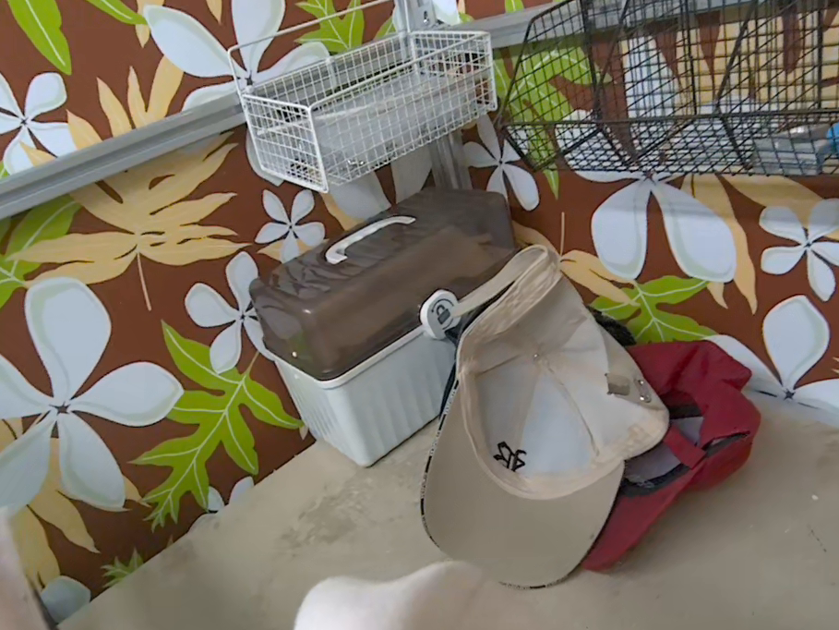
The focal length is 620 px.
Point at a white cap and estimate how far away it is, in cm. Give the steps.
Location: (554, 407)
Opposite edges: (456, 376), (620, 478)
Span in pixels = √((620 - 456)² + (478 - 376)²) = 193 px
Real span ≈ 17.5 cm
Depth = focal length × real span / span in pixels = 620 × 17.5 / 193 = 56.2 cm
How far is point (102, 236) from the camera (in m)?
0.681
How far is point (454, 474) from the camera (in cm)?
56.1
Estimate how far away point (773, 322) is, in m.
0.666
